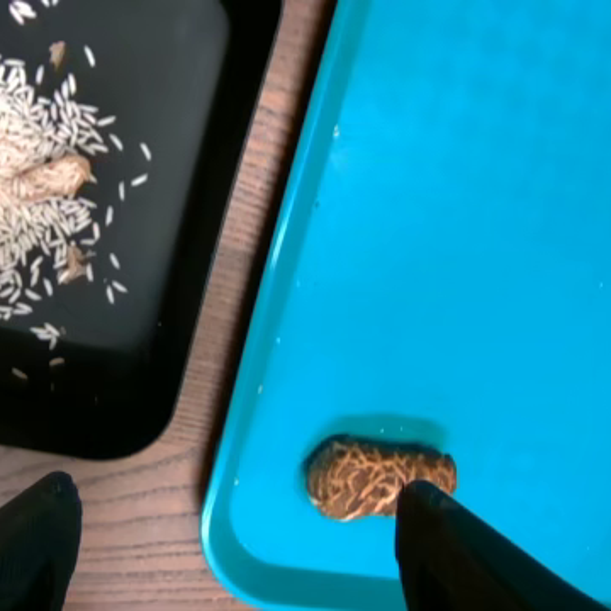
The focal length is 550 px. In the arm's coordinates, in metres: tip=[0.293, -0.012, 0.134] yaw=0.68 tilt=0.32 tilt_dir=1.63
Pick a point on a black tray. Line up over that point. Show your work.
Black tray: at (173, 78)
Going straight down, the gripper lands at: (176, 329)
Error right in the image ≈ 0.001 m
Error up in the image ≈ 0.095 m
Image right, in the arm's axes = (cos(yaw), sin(yaw)) = (cos(0.68), sin(0.68)) = (0.778, 0.629)
Image up, in the arm's axes = (-sin(yaw), cos(yaw)) = (-0.629, 0.778)
Move = error right × image right + error up × image up = 0.001 × (0.778, 0.629) + 0.095 × (-0.629, 0.778) = (-0.059, 0.075) m
Target = tip + move = (0.293, -0.012) + (-0.059, 0.075) = (0.234, 0.063) m
Distance to move = √((-0.059)² + 0.075²) = 0.095 m
Lined up already (within 0.02 m)? 0.095 ≥ 0.02, so no
